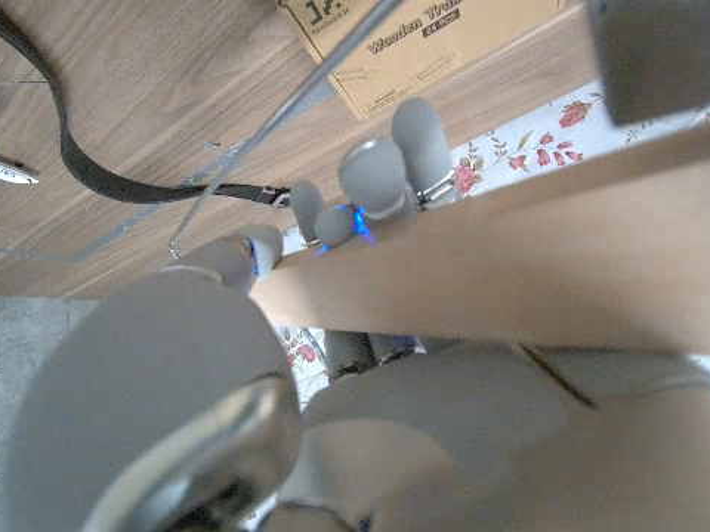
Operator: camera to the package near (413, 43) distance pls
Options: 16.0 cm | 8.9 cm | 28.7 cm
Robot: 28.7 cm
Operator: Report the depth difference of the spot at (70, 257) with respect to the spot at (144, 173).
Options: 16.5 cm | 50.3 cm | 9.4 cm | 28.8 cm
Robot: 16.5 cm
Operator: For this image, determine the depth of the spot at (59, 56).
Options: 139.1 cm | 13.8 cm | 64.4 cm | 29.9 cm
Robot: 29.9 cm
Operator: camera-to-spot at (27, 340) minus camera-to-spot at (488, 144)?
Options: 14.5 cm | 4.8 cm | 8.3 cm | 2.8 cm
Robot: 14.5 cm
